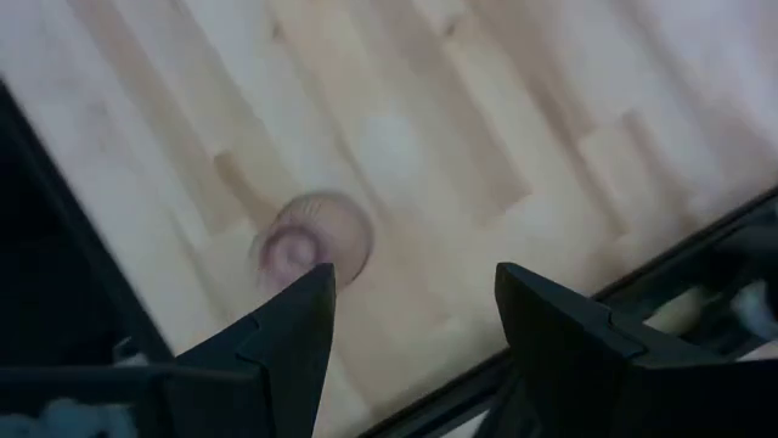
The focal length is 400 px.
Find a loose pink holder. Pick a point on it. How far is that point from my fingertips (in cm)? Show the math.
Where the fingertips would meet: at (425, 283), depth ≈ 10.9 cm
Loose pink holder: at (313, 241), depth ≈ 27.2 cm
Ahead = object depth - fingertip depth = 27.2 - 10.9 = 16.3 cm
Right of the fingertips ≈ -6.1 cm
Down from the fingertips ≈ -0.1 cm
Total distance = √(ahead² + right² + down²) = √(16.3² + (-6.1)² + (-0.1)²) = 17.4 cm
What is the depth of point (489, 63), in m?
0.266
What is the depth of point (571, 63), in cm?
26.3
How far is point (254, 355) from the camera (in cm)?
6.0
